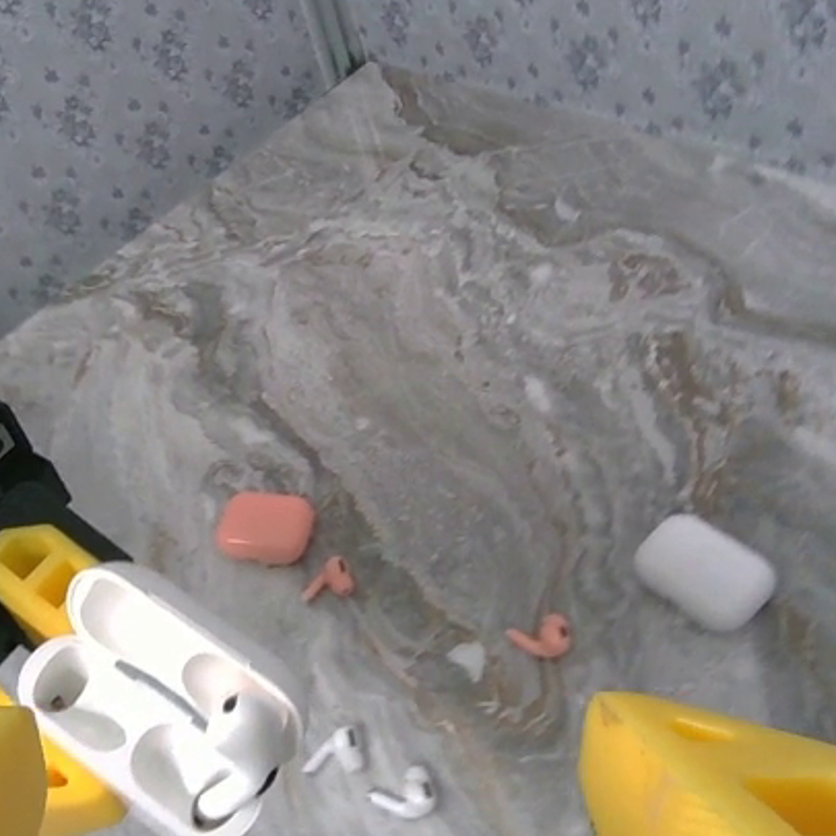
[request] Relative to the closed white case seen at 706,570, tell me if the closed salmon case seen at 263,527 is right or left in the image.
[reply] Left
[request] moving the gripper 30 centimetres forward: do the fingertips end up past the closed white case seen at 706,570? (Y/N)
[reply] Y
